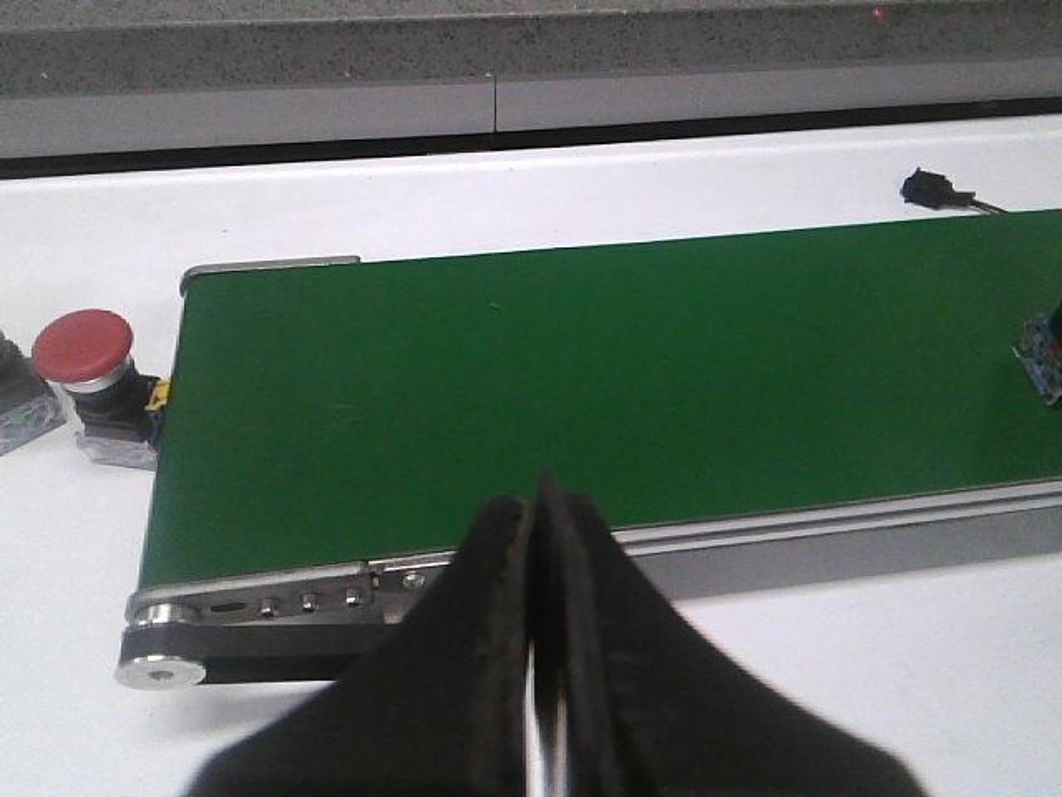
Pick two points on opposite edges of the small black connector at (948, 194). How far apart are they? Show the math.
Physical size ≈ 6.5 cm
Endpoints: (903, 183), (1001, 208)
Apparent size = √((1001 − 903)² + (208 − 183)²) = 101 px
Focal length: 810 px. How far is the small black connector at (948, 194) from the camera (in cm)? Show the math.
Distance from the camera = focal length × physical size ÷ apparent size = 810 × 6.5 ÷ 101 = 52.1 cm
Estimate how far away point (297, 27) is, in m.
0.456
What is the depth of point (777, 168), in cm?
54.4
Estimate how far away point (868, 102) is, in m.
0.569
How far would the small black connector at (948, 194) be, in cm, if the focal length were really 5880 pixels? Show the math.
Distance from the camera = focal length × physical size ÷ apparent size = 5880 × 6.5 ÷ 101 = 378.4 cm
